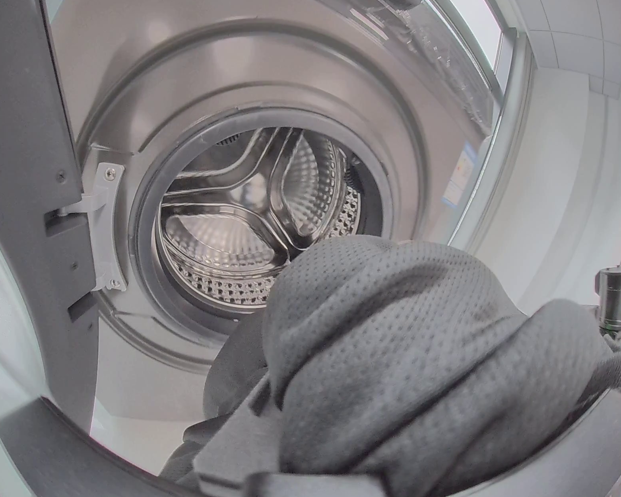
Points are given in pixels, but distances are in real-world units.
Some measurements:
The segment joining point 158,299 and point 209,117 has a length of 19.2 cm.
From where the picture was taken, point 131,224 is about 15.2 cm away.
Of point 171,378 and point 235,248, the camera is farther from point 235,248.
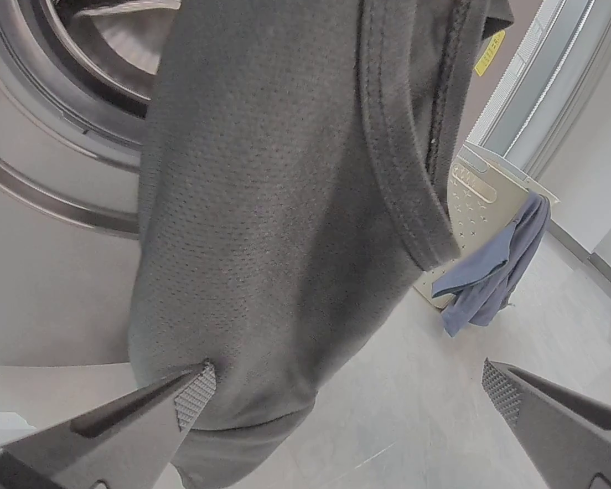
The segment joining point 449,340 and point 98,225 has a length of 65.9 cm.
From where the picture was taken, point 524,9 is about 18.9 cm away.
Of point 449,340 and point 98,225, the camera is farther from point 449,340.
